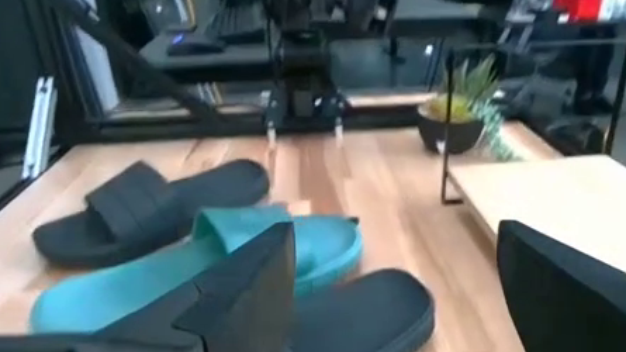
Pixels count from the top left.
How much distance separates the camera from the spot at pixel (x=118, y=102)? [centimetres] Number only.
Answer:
84.5
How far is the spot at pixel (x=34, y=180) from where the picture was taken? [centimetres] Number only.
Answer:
64.4
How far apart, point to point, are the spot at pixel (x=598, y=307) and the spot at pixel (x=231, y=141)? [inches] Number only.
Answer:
27.3
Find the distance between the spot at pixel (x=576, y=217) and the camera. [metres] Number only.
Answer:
0.399
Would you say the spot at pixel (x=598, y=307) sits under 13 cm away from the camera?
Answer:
Yes.
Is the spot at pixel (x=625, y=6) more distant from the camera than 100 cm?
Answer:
Yes.
